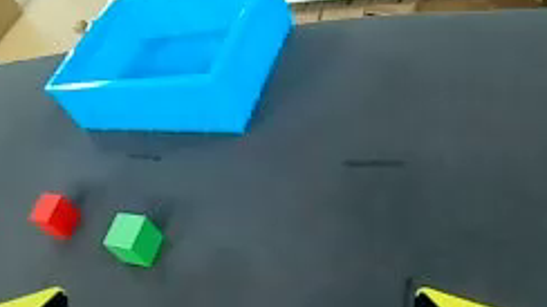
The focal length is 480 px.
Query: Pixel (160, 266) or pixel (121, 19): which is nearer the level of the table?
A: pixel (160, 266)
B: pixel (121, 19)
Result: A: pixel (160, 266)
